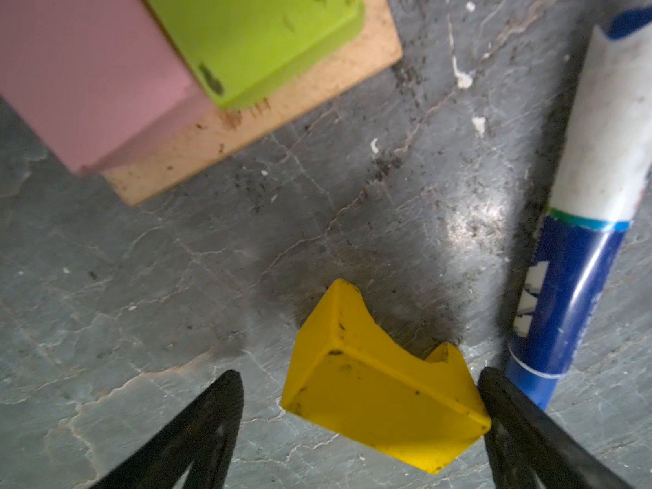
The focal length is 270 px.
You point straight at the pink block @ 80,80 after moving 46 mm to the left and 88 mm up.
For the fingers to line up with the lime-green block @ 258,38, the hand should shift 16 mm to the left.
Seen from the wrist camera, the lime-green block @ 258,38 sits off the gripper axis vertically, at 94 mm up.
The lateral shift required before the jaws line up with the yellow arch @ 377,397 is 5 mm to the right.
